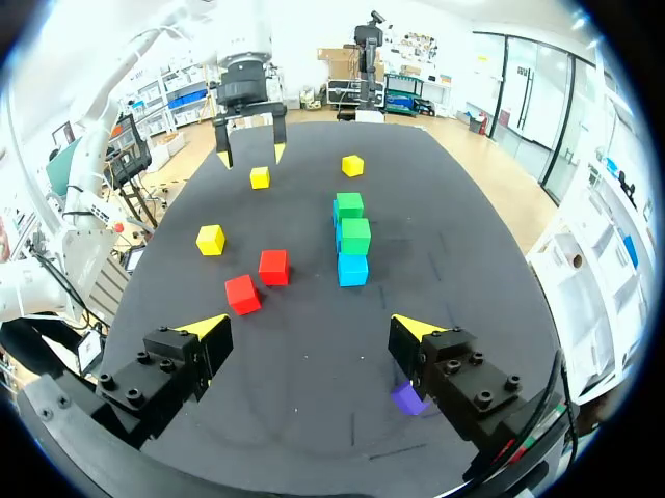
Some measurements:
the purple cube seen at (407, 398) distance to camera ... 14 cm
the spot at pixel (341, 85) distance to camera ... 297 cm
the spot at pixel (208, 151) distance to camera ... 239 cm
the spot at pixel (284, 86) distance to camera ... 327 cm
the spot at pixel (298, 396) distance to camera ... 17 cm
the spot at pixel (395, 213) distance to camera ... 34 cm
